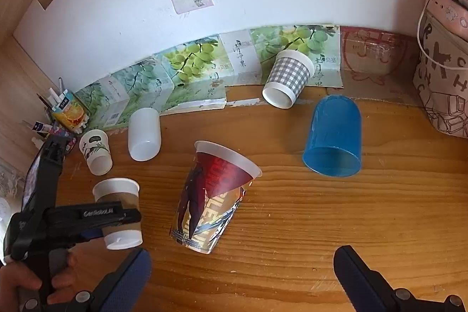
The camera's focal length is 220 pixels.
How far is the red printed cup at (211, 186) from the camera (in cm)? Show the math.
Physical span ≈ 11.6 cm
Edges: (179, 243), (233, 150)
Span in pixels = √((233 − 179)² + (243 − 150)²) = 108 px
Distance from the camera = focal length × physical span / span in pixels = 220 × 11.6 / 108 = 23.6 cm
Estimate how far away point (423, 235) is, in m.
0.198
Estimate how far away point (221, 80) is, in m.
0.420
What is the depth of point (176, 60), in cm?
39.6
